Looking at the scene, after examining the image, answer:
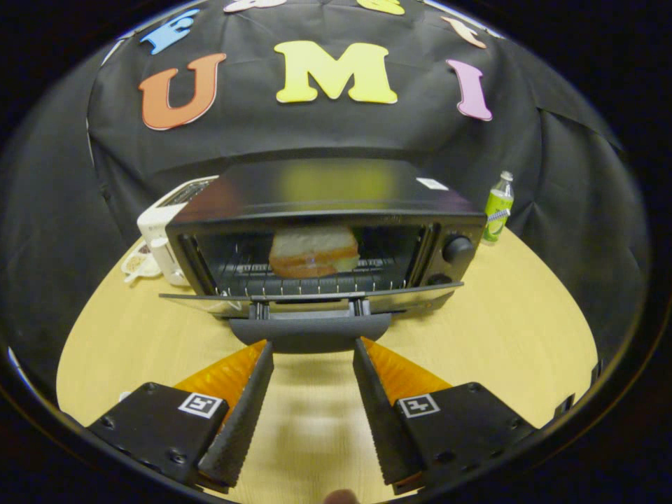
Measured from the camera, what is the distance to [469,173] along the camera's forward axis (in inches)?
27.51

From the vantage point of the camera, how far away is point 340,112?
0.54 m

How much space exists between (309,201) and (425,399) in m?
0.19

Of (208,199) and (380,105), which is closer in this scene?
(208,199)

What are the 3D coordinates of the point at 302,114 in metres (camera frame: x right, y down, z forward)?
(-0.087, -0.457, 0.530)

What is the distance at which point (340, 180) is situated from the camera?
0.26 metres

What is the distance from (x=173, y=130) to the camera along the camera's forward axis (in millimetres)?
462

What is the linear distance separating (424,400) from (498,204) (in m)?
0.53

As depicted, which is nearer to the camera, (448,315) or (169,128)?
(448,315)

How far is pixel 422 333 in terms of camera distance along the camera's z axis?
0.27m

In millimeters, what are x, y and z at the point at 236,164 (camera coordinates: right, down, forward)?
(-290, -303, 576)

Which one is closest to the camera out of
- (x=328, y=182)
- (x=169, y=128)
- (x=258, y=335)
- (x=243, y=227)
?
(x=258, y=335)

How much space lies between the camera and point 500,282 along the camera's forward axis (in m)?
0.35

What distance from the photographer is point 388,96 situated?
523mm

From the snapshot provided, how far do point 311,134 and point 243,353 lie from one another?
64.7cm

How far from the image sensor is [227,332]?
0.26 metres

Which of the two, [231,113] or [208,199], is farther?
[231,113]

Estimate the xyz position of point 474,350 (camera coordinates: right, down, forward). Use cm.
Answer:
(19.3, 15.1, 23.6)

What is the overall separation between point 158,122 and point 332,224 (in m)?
0.77

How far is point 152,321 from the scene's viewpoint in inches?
9.76

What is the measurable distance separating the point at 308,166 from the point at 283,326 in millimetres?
268

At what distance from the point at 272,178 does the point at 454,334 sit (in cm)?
34.5

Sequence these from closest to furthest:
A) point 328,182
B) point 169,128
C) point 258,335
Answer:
point 258,335
point 328,182
point 169,128
